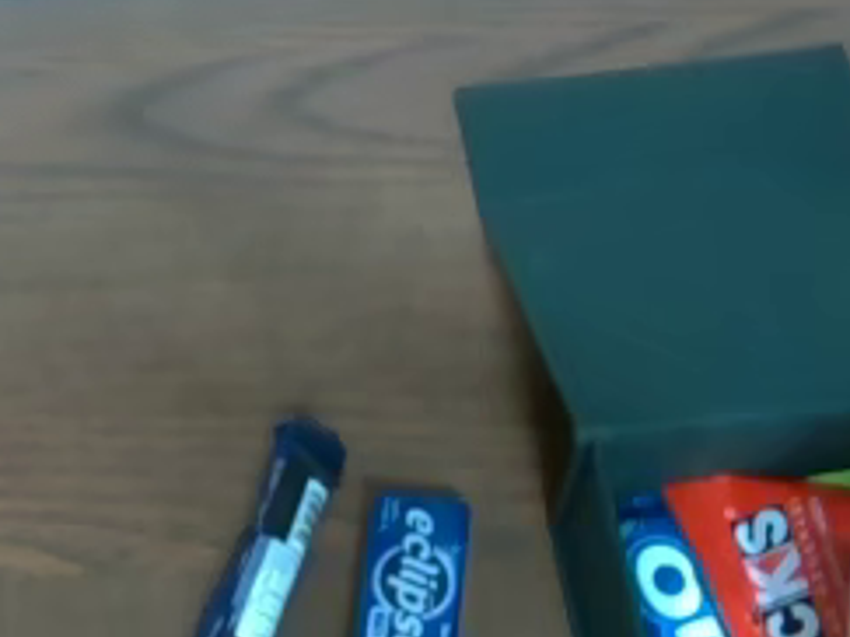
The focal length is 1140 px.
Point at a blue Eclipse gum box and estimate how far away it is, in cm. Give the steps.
Location: (421, 523)
Edge pixels: (358, 591), (459, 600)
Span in pixels = sqrt((459 - 358)^2 + (600 - 591)^2) = 101 px
Physical span ≈ 3.8 cm
Depth = focal length * physical span / span in pixels = 1140 * 3.8 / 101 = 42.9 cm
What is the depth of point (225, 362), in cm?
51.7
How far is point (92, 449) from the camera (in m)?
0.50
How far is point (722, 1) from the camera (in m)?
0.60
